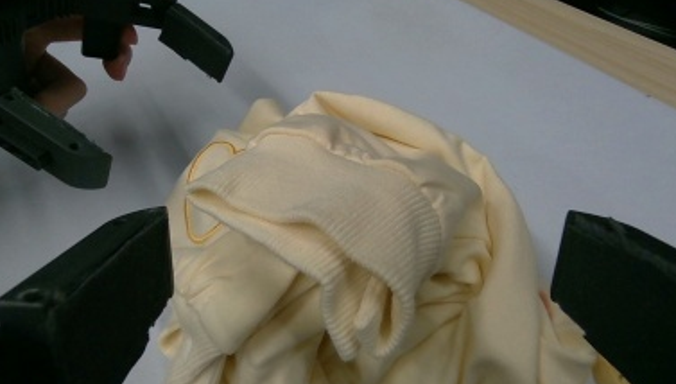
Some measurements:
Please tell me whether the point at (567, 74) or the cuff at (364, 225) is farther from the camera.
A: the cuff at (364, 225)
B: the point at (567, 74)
B
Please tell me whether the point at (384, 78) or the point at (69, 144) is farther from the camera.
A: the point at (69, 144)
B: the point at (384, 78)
B
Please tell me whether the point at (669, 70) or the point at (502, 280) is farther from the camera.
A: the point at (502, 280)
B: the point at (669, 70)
B
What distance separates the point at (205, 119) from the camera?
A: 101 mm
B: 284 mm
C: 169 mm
B
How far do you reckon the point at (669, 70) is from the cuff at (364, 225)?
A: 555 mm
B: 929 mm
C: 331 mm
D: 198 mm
C
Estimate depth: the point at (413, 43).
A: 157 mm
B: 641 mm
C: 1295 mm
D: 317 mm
D
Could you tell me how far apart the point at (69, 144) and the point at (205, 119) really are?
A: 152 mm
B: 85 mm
A
